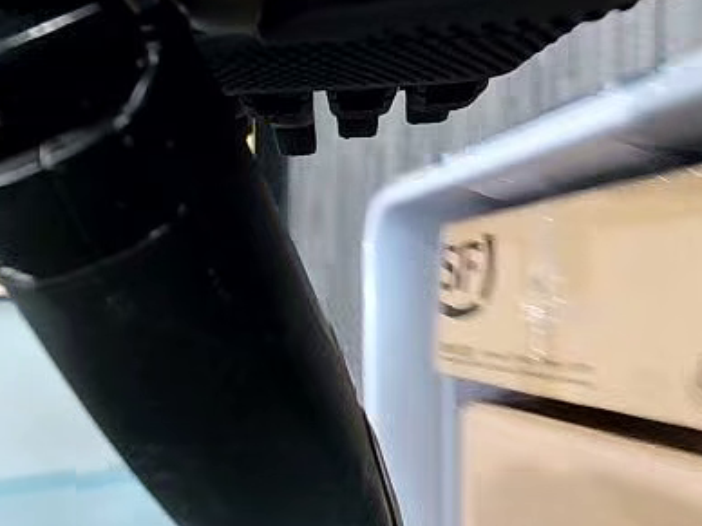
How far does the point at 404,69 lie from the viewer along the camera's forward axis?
0.236ft

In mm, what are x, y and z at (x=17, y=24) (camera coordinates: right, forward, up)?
(-29, 46, 21)

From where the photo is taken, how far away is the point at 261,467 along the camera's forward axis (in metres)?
0.064

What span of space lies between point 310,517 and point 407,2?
0.202 feet

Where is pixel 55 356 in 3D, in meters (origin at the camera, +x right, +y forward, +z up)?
(-0.031, 0.054, -0.010)

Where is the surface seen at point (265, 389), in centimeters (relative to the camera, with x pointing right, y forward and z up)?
(-1.0, 5.9, -1.4)

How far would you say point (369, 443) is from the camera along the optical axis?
0.076 metres

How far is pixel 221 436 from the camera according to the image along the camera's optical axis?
0.060 metres

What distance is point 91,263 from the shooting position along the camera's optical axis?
0.047 m

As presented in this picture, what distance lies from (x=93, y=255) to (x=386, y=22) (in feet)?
0.122

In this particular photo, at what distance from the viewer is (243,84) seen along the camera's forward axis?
0.242 feet

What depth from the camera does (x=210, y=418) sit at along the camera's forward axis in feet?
0.193

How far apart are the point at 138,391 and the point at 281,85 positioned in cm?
4.5

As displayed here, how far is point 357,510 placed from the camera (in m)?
0.073

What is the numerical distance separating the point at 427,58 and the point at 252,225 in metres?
0.032

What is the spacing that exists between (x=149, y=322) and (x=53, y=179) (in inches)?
0.62

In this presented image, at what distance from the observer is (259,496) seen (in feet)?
0.216
